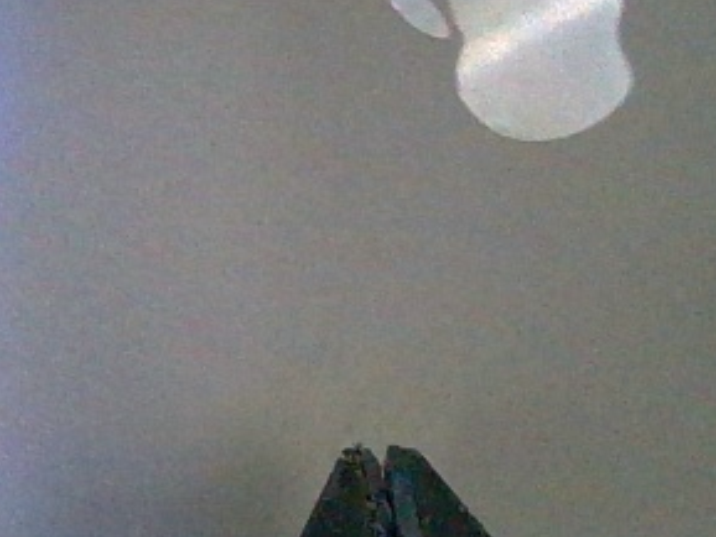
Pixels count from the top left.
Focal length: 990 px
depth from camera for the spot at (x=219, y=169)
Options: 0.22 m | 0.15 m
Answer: 0.15 m
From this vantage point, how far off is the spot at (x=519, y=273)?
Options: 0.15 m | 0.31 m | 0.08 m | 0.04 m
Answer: 0.15 m
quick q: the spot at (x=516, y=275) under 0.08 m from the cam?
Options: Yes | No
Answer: No
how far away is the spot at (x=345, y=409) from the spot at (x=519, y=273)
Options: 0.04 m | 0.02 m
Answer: 0.04 m
